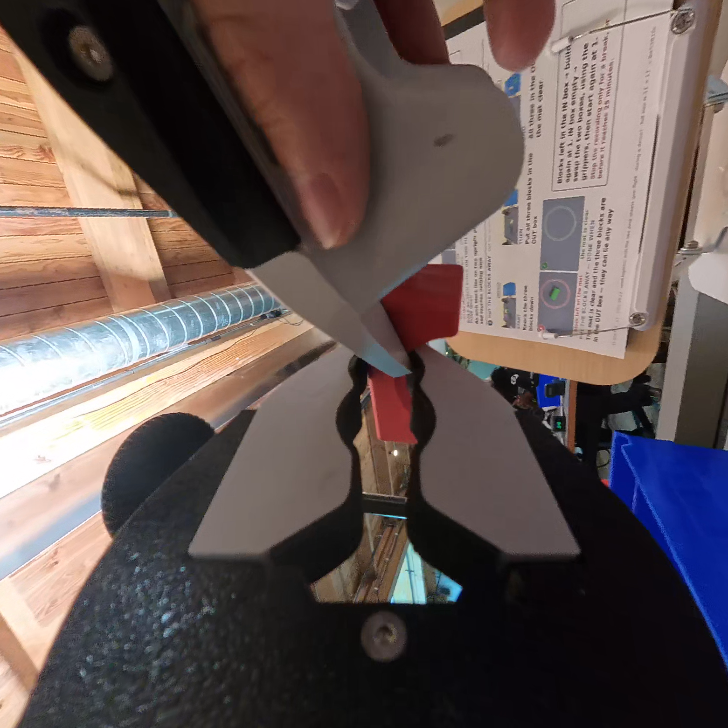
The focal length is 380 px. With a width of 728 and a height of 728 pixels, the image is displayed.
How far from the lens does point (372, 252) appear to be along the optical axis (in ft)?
0.267

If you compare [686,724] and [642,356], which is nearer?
[686,724]

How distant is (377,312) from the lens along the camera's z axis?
10.3 centimetres

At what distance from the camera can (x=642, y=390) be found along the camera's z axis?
220.4cm

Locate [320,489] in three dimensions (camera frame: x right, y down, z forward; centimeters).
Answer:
(-0.8, 2.5, 7.3)

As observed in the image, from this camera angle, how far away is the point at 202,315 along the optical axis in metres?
2.248

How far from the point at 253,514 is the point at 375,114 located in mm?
74

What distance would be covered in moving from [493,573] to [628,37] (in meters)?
0.363

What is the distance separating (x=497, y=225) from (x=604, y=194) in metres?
0.101

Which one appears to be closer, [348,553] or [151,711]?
[151,711]

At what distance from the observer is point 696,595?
7.78 inches

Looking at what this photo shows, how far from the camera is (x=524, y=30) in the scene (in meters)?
0.094

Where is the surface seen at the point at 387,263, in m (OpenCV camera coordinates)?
(0.006, -0.022, 0.083)

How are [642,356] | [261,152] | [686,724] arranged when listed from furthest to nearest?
[642,356], [261,152], [686,724]

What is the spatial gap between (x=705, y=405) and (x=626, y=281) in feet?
0.718

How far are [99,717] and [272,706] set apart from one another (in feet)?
0.064

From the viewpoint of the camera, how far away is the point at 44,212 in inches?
69.40

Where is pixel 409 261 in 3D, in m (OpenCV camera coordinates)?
(0.010, -0.022, 0.082)

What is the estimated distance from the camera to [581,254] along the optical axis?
327 mm

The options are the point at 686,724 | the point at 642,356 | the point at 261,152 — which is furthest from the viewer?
the point at 642,356

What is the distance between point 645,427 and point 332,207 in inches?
117.84

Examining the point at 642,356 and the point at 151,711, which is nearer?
the point at 151,711

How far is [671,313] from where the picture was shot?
1.465m
